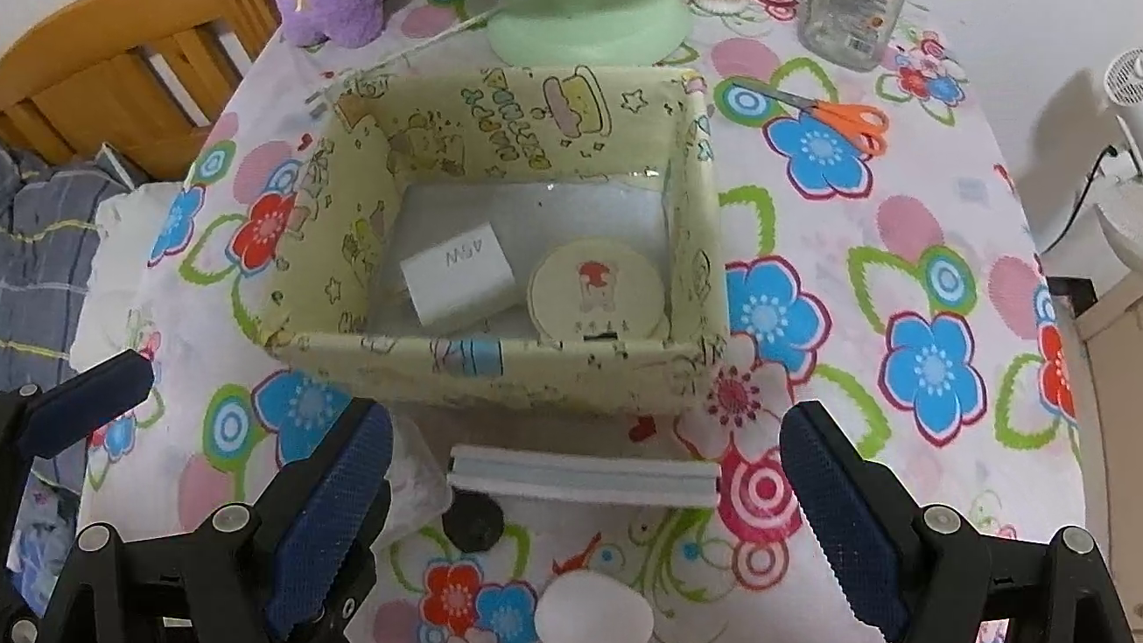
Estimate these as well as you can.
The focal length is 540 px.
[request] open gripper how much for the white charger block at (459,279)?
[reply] 2.2 inches
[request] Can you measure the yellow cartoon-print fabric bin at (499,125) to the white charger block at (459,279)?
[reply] 3.5 inches
